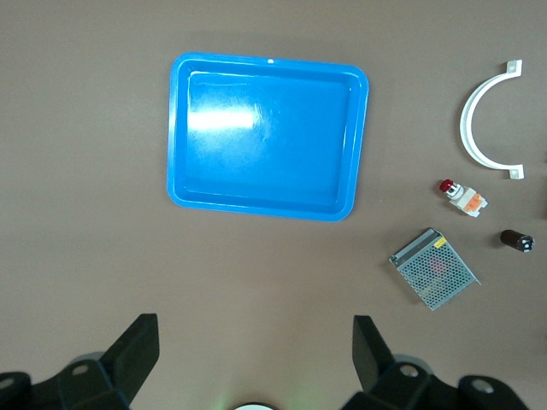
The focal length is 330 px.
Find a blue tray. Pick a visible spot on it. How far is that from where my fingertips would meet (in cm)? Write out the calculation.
Where the fingertips would meet: at (255, 333), depth ≈ 16.4 cm
Blue tray: at (264, 202), depth ≈ 60.6 cm
Forward = object depth - fingertip depth = 60.6 - 16.4 = 44.2 cm
Right of the fingertips ≈ -1.1 cm
Down from the fingertips ≈ -7.3 cm
Distance = sqrt(forward^2 + right^2 + down^2) = sqrt(44.2^2 + (-1.1)^2 + (-7.3)^2) = 44.8 cm
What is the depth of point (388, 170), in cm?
59.9
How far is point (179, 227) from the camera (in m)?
0.633
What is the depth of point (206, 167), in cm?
61.0
